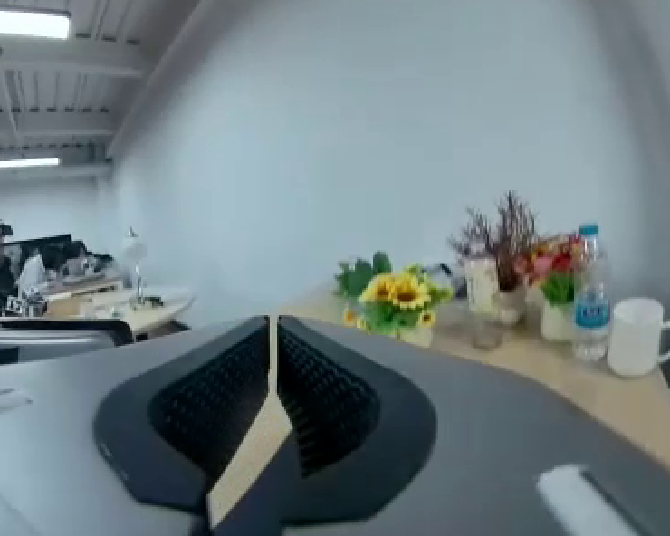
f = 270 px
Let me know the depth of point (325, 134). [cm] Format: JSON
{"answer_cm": 97.2}
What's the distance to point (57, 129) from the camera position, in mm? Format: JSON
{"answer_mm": 1561}
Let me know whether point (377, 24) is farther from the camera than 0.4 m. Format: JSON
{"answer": true}
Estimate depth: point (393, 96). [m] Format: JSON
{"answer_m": 0.803}
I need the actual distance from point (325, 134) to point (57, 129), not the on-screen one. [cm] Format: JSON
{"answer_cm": 278.2}
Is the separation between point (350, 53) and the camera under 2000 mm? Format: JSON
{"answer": true}
